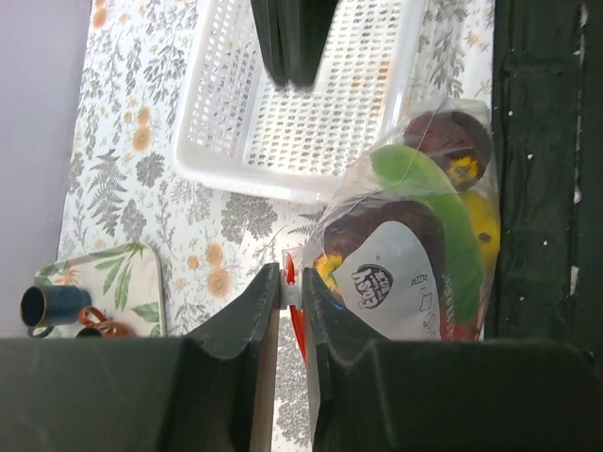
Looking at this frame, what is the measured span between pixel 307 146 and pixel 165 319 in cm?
32.9

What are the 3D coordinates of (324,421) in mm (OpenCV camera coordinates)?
(5, 33, 63)

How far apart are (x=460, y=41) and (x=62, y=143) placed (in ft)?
2.260

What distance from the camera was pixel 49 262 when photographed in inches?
26.96

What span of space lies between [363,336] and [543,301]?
0.368m

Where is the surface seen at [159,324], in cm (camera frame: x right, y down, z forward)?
(-19.7, 13.9, 53.9)

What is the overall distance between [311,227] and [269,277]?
1.132 feet

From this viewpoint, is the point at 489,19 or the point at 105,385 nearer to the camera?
the point at 105,385

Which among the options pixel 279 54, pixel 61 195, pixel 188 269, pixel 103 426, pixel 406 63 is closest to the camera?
pixel 103 426

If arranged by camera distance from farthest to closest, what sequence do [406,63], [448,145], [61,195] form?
1. [61,195]
2. [406,63]
3. [448,145]

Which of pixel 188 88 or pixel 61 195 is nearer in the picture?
pixel 188 88

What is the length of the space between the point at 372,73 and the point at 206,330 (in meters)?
0.450

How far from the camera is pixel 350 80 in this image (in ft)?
1.538

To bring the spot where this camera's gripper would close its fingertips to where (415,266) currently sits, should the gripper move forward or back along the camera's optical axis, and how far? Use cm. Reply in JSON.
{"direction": "forward", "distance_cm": 4.1}

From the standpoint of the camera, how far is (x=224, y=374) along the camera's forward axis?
45 mm

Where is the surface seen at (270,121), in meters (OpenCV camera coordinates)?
(-0.032, -0.149, 0.513)

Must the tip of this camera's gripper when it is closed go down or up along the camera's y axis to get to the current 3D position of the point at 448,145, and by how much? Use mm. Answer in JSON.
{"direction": "up", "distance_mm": 81}

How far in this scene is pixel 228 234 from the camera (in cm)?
52.2

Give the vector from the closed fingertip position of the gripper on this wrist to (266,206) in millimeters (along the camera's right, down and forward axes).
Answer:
(-36, -49, 352)

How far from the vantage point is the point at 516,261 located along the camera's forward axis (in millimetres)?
375

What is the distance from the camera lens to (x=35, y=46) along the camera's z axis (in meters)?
0.643

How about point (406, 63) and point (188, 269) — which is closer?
point (406, 63)

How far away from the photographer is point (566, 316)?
1.152ft

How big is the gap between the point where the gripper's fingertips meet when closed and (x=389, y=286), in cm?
5.9

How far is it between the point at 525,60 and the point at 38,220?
78.0cm

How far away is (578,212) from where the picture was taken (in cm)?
35.6

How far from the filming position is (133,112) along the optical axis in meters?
0.632
